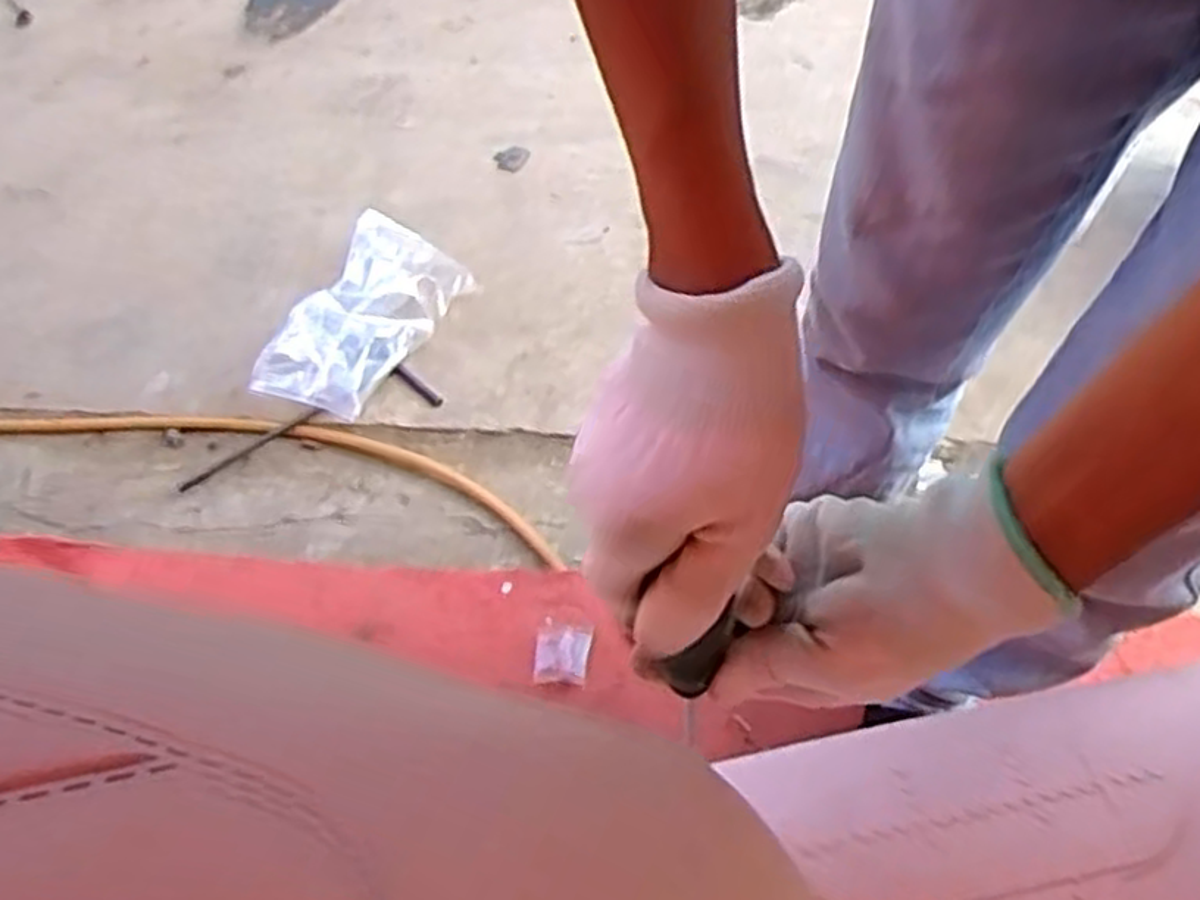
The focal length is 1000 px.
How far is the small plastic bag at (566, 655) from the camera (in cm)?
98.7
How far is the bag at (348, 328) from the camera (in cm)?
131.4
